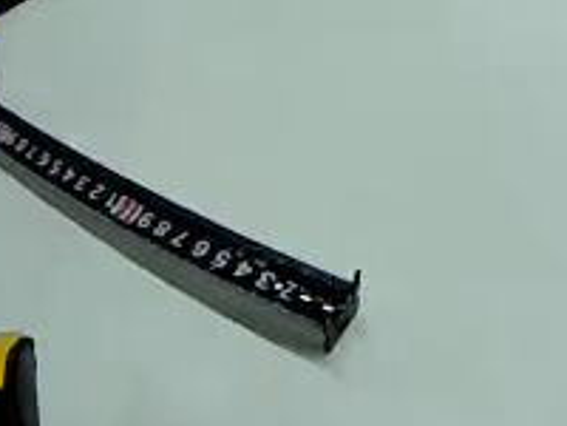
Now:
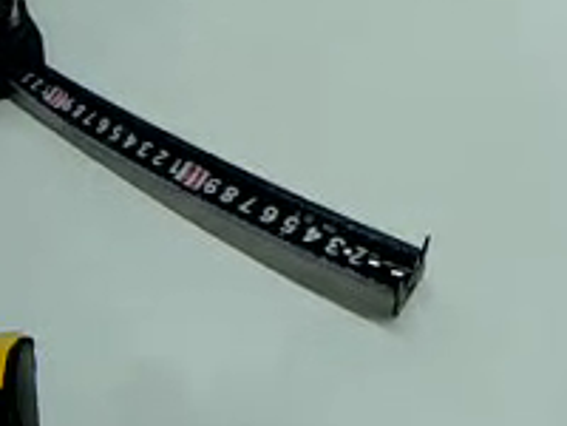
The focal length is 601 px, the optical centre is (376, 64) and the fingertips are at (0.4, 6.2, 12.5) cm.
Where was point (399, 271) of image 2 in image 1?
[330, 306]
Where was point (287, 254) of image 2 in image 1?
[217, 288]
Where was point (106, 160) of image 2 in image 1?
[46, 194]
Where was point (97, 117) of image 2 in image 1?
[39, 152]
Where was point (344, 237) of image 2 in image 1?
[275, 271]
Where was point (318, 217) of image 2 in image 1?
[250, 251]
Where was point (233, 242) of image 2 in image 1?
[165, 276]
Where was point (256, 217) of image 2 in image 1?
[187, 251]
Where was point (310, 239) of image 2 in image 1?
[240, 274]
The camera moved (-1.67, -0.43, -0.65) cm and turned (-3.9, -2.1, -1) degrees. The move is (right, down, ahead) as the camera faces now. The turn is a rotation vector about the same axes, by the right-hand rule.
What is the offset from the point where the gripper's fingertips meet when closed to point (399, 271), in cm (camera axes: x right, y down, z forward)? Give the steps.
Match in image 1: (330, 306)
Lens distortion: too large to triangulate
Depth by eye ≈ 20.5 cm
Right of the camera ≈ 0.8 cm
Down from the camera ≈ 7.4 cm
Offset = (right, down, depth) - fingertips = (0.8, 7.4, 20.5) - (0.4, 6.2, 12.5) = (0.4, 1.2, 8.0) cm
Would closing now pinch that exact spot? no
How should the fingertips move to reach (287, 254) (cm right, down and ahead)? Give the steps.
Match in image 1: (217, 288)
Lens distortion: too large to triangulate
Depth by eye ≈ 21.6 cm
Right of the camera ≈ -3.3 cm
Down from the camera ≈ 7.1 cm
Offset = (right, down, depth) - fingertips = (-3.3, 7.1, 21.6) - (0.4, 6.2, 12.5) = (-3.7, 0.9, 9.1) cm
Would closing now pinch that exact spot? no
